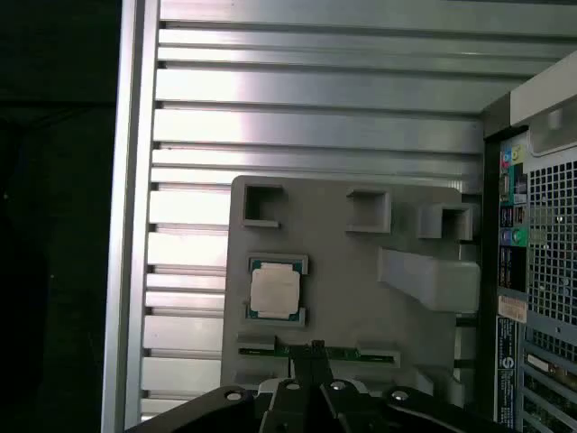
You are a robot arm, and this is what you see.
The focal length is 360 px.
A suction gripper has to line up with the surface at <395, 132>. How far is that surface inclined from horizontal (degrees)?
0
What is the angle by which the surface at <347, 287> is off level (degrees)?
1
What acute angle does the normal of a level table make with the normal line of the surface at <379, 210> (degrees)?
87
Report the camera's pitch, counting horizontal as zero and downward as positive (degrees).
88
